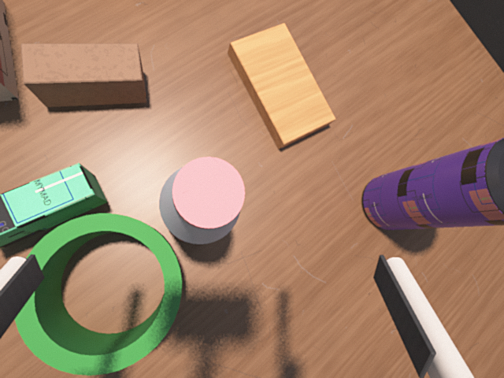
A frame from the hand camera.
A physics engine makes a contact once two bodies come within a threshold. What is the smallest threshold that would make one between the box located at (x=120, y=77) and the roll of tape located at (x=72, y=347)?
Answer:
roughly 0.094 metres
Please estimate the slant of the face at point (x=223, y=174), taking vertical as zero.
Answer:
roughly 90°
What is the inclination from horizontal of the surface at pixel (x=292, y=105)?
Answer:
roughly 0°
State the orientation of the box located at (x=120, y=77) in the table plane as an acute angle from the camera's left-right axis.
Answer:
roughly 9°
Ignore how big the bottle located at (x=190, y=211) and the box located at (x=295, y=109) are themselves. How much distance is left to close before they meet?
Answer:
roughly 0.076 metres
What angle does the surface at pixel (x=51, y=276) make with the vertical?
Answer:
roughly 0°
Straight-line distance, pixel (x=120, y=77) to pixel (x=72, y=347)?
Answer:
roughly 0.183 metres
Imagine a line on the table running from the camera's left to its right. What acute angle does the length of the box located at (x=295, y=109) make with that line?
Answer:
roughly 61°
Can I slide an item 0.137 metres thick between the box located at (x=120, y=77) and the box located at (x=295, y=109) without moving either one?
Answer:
no
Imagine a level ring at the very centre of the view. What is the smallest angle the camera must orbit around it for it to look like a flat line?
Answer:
roughly 74°
